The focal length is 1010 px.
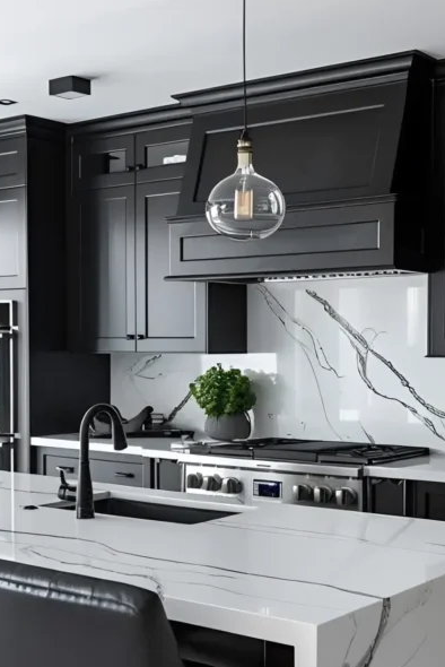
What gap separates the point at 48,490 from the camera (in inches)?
140

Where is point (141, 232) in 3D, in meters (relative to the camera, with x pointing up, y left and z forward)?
(0.53, 0.43, 5.42)

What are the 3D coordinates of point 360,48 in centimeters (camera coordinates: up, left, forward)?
(115, -56, 417)

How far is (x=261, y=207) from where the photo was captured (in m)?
2.75

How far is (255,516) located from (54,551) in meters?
0.71

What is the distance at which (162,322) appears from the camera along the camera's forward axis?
5334 mm

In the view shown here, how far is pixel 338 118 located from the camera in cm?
449

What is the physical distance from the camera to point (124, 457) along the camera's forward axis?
5104 mm

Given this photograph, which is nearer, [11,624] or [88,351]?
[11,624]

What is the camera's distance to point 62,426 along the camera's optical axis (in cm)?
571

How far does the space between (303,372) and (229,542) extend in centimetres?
263

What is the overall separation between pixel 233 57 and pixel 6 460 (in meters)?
2.57

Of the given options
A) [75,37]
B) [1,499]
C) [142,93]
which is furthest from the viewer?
[142,93]

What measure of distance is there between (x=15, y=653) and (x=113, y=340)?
365 centimetres

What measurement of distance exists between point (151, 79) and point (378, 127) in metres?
1.10

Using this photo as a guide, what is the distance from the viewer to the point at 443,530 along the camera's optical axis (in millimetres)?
2684

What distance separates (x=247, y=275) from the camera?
474 cm

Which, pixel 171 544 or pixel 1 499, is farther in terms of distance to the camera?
pixel 1 499

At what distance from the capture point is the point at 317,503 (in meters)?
4.24

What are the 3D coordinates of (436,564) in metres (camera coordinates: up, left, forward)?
(-0.53, -0.49, 2.25)

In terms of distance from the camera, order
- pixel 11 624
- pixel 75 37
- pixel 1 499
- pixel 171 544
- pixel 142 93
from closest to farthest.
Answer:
1. pixel 11 624
2. pixel 171 544
3. pixel 1 499
4. pixel 75 37
5. pixel 142 93

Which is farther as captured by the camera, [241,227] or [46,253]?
[46,253]

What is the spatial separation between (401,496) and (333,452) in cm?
40
